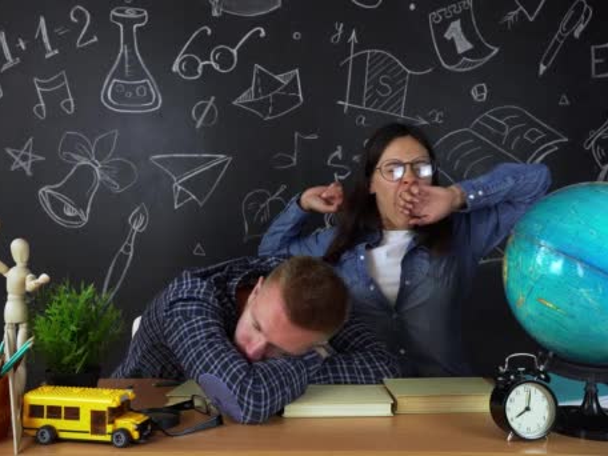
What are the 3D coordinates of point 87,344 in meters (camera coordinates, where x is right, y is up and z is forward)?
(-0.52, -0.28, 1.65)

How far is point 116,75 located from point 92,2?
37 centimetres

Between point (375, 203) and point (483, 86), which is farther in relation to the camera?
point (483, 86)

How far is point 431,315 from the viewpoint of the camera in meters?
2.54

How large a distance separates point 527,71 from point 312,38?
3.43ft

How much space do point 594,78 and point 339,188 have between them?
152cm

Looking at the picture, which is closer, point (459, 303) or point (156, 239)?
point (459, 303)

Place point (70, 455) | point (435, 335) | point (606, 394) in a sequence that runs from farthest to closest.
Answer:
point (435, 335) > point (606, 394) > point (70, 455)

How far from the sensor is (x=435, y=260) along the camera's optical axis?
2.50m

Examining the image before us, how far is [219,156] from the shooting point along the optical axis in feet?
11.0

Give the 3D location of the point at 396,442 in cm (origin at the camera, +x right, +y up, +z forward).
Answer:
(18, -42, 135)

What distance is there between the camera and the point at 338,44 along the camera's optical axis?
3.32 m

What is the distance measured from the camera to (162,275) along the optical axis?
334cm

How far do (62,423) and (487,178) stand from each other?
5.45 feet

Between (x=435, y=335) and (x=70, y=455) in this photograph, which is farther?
(x=435, y=335)

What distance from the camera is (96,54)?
3.33 meters

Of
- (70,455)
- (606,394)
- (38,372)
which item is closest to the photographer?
(70,455)

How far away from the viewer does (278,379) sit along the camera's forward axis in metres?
1.52

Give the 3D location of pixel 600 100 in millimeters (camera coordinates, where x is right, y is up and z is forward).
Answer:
(1415, 607, 3241)

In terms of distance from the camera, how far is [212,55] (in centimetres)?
333

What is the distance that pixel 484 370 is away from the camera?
10.7 feet

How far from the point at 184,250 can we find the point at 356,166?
3.06 ft

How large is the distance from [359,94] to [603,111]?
45.9 inches
